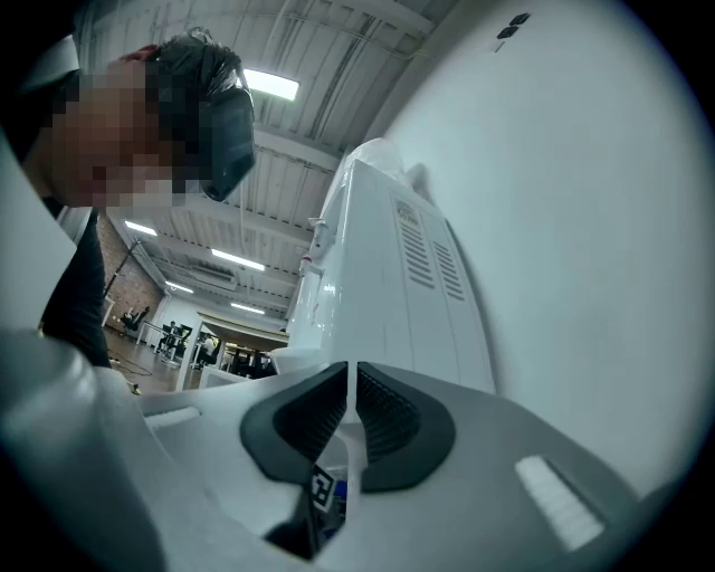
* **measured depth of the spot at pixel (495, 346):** 0.218 metres
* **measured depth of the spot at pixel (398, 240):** 0.227 metres
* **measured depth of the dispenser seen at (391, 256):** 0.203 metres
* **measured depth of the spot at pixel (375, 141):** 0.558 metres
